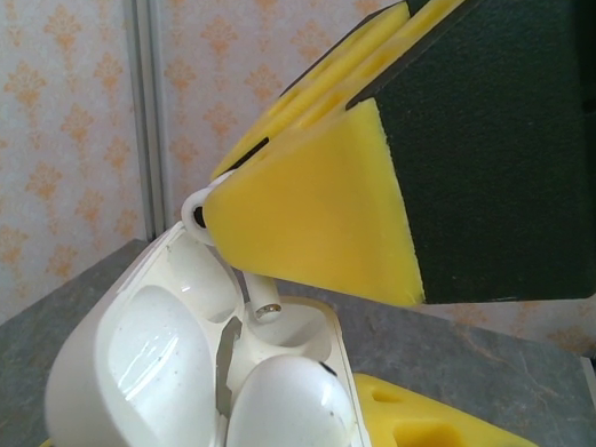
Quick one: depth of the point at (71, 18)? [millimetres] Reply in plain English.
The distance between the lens and the point at (71, 18) is 577 mm.
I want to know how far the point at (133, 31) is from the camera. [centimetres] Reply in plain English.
From where the picture was taken, the point at (133, 31) is about 66.9 cm away.
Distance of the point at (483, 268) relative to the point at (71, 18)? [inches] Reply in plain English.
The estimated distance from the point at (483, 268) to the point at (71, 18) is 26.0 in.
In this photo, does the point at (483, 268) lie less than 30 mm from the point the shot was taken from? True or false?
False
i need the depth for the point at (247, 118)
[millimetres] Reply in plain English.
The distance from the camera to the point at (247, 118) is 694 mm.
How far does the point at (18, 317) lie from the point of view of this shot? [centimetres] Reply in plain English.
From the lens, the point at (18, 317) is about 57.5 cm away.
